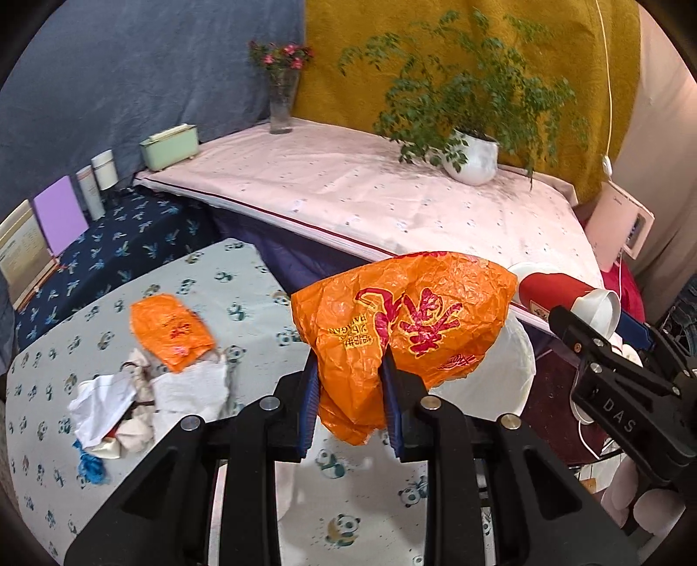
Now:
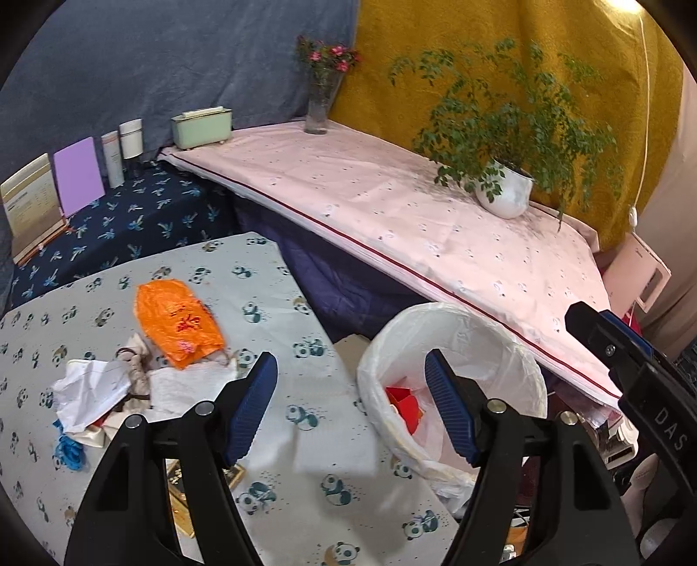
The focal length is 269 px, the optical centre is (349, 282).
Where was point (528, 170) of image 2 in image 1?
[492, 135]
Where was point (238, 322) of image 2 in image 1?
[225, 322]
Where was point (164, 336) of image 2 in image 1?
[160, 345]
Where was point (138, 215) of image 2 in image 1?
[123, 242]
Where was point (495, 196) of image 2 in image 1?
[462, 165]
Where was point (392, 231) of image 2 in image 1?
[358, 215]
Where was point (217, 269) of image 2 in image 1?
[201, 278]
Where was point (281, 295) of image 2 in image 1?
[261, 292]
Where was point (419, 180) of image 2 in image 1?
[385, 161]
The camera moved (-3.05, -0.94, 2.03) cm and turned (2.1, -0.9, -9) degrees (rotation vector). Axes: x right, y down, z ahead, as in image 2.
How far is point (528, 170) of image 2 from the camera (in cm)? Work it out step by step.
Match in image 1: (492, 135)
Lens distortion: too large to triangulate
Depth by eye ≈ 58.3 cm
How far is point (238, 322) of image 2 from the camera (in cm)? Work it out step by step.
Match in image 1: (225, 322)
Lens distortion: too large to triangulate
Depth by eye ≈ 30.4 cm
